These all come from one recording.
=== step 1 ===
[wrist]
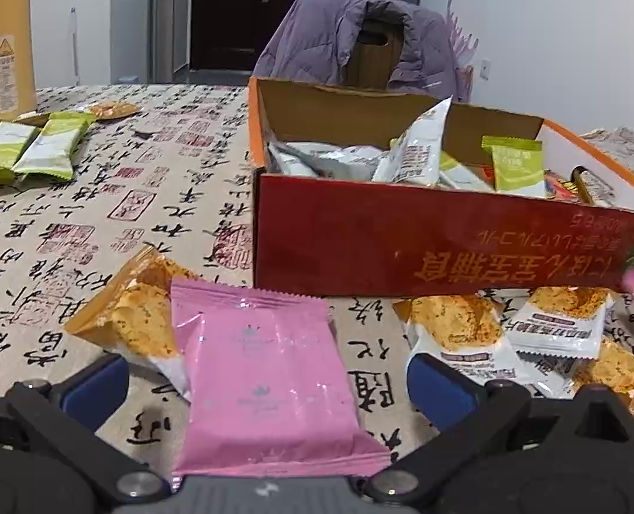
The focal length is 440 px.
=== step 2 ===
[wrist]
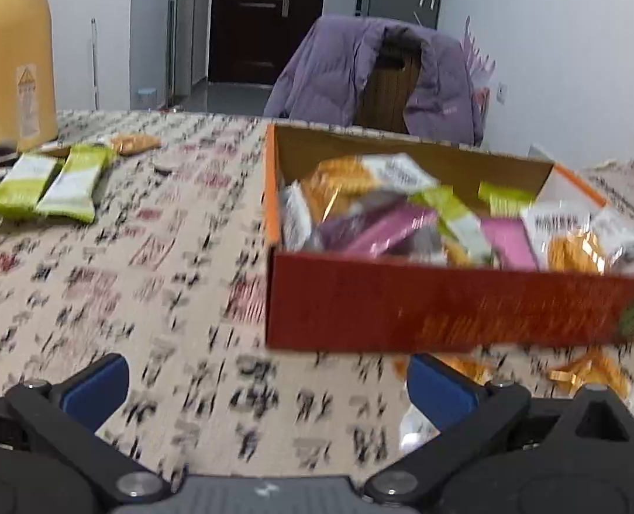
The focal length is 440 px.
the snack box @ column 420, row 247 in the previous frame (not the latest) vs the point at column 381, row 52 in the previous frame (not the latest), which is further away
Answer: point at column 381, row 52 in the previous frame (not the latest)
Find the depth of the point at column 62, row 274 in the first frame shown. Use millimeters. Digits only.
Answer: 218
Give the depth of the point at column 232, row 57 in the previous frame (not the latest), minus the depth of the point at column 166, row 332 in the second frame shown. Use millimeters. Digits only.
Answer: 4070
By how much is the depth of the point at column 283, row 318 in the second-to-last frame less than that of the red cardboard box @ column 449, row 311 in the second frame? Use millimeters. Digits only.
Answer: 58
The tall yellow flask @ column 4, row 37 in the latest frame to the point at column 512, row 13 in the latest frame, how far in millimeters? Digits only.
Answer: 1983
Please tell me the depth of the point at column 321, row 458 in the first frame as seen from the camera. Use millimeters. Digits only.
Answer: 131
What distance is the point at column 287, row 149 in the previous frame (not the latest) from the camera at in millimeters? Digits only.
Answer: 272
